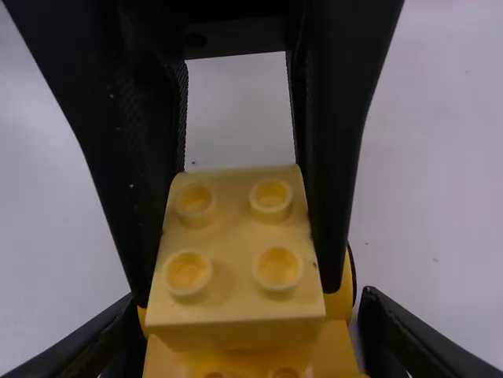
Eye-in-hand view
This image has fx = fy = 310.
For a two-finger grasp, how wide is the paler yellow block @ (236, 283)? 3.3 cm.
